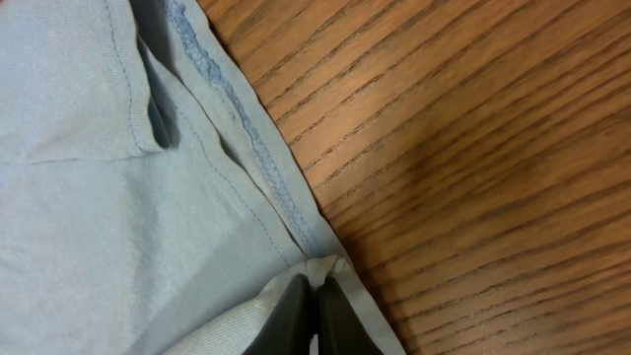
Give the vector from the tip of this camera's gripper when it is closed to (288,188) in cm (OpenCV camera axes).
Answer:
(-1.0, -2.9, 4.4)

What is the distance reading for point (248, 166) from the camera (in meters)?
0.14

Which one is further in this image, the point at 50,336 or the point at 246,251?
the point at 50,336

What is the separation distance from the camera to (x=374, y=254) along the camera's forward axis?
135 millimetres

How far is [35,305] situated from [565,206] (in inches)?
10.65

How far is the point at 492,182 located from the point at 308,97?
7.9 cm

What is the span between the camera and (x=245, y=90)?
137 millimetres

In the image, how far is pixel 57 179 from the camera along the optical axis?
16.8 centimetres

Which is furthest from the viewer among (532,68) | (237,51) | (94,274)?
(94,274)

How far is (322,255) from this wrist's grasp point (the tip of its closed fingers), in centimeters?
4.3

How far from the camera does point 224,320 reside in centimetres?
14.8

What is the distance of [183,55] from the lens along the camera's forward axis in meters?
0.14

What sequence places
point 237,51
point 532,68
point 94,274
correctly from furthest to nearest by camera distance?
point 94,274, point 237,51, point 532,68

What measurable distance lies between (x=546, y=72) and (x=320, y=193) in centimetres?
9.4

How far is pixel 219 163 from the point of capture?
0.468 ft

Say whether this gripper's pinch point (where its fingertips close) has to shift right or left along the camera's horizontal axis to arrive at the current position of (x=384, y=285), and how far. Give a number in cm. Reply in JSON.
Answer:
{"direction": "right", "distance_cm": 3.1}

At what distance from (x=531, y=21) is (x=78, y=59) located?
18.3cm

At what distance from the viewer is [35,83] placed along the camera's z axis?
0.505 ft

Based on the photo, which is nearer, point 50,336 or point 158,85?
point 158,85

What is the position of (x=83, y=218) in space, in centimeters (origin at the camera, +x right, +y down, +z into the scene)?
(-12.1, 2.2, 16.7)

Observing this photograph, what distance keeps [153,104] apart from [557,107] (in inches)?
6.26

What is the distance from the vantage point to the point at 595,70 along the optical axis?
0.358ft

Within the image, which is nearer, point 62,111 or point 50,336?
point 62,111

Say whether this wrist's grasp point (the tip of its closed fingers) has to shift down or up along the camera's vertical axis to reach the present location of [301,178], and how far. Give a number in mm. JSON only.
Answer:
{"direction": "up", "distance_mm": 34}

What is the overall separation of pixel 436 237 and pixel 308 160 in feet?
0.20

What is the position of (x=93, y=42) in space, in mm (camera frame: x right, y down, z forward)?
(-93, -57, 134)

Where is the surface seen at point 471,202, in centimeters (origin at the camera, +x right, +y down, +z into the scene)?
(6.2, 1.0, 12.4)
